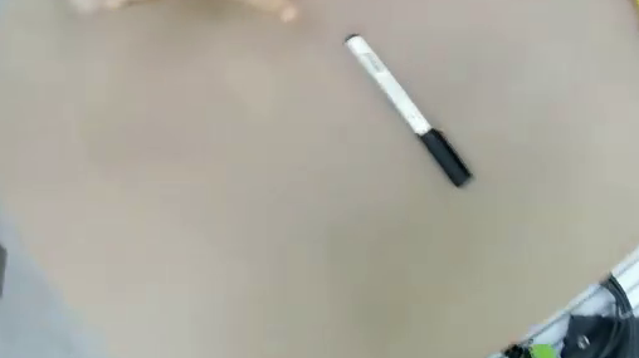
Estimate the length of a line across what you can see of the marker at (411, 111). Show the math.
Actual size: about 13.9 cm
Edges: (352, 35), (466, 182)
Size in the image = sqrt((466 - 352)^2 + (182 - 35)^2) = 186 px
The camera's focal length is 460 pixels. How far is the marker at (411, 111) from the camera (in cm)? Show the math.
Distance = focal length * actual size / size in the image = 460 * 13.9 / 186 = 34.4 cm
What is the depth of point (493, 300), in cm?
36.5
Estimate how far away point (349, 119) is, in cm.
33.8
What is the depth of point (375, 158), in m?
0.34
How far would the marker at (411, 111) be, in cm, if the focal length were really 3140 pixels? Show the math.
Distance = focal length * actual size / size in the image = 3140 * 13.9 / 186 = 234.7 cm
